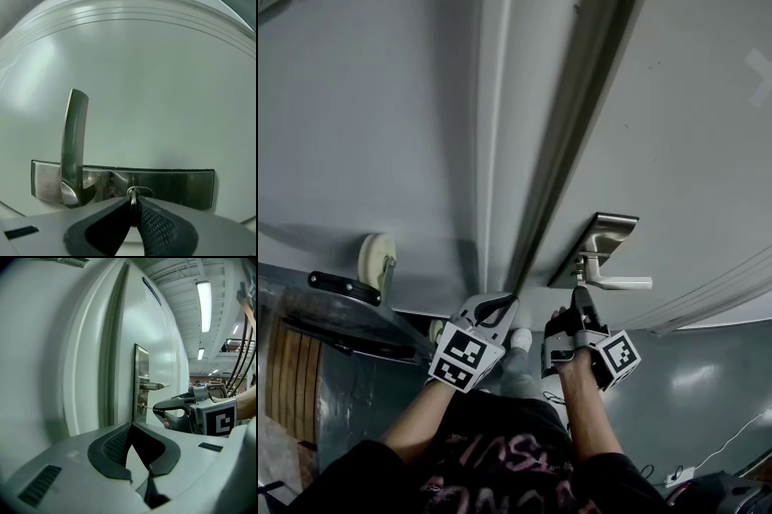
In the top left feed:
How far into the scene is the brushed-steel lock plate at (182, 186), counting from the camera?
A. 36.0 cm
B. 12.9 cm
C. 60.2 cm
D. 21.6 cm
B.
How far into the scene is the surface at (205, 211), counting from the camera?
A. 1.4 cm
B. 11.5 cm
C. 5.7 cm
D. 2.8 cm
B.
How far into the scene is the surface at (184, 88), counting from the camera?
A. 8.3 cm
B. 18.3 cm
B.
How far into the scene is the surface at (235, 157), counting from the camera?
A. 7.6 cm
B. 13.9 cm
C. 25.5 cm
B.
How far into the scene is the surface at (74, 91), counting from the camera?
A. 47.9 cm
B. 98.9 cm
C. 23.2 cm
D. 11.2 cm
D.
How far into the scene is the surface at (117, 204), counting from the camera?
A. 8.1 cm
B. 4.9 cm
A.
